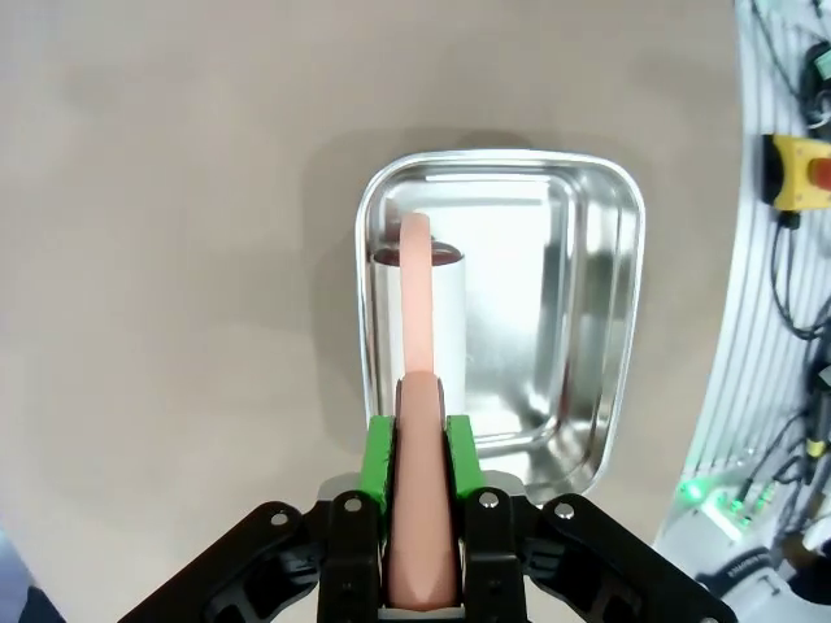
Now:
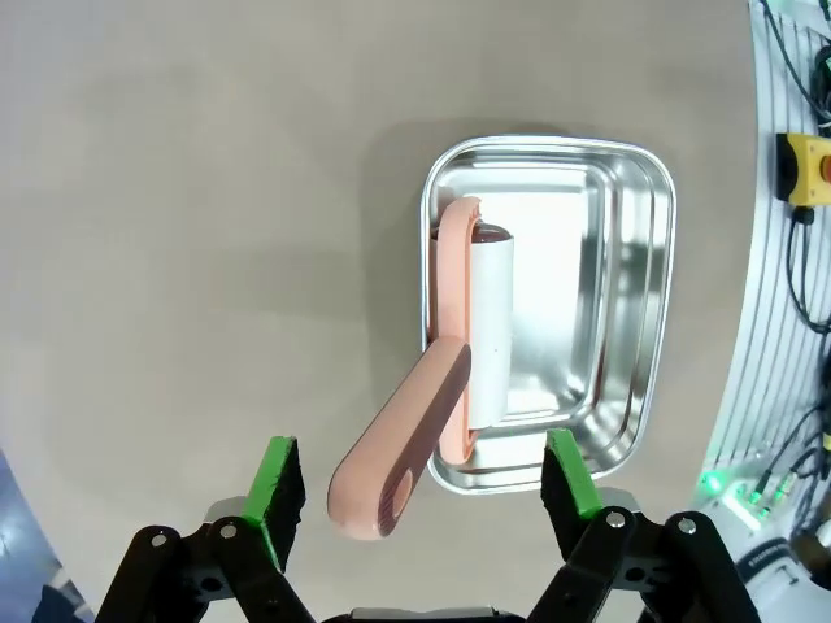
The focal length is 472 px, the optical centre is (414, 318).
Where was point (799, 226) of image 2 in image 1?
[784, 231]
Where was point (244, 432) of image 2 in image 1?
[197, 451]
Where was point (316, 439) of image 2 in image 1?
[269, 459]
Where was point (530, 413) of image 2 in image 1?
[489, 436]
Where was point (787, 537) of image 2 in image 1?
[769, 546]
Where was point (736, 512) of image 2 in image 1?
[716, 520]
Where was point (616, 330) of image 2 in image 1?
[580, 347]
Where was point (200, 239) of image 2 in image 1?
[144, 257]
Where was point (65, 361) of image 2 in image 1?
[22, 378]
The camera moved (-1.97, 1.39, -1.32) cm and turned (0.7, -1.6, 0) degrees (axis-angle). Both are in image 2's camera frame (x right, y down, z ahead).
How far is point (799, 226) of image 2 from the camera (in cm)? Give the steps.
Match in image 1: (784, 231)
Lens distortion: too large to triangulate
Depth ≈ 43.1 cm
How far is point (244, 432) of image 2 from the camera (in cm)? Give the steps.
Match in image 1: (197, 451)
Lens distortion: too large to triangulate
Depth ≈ 28.1 cm
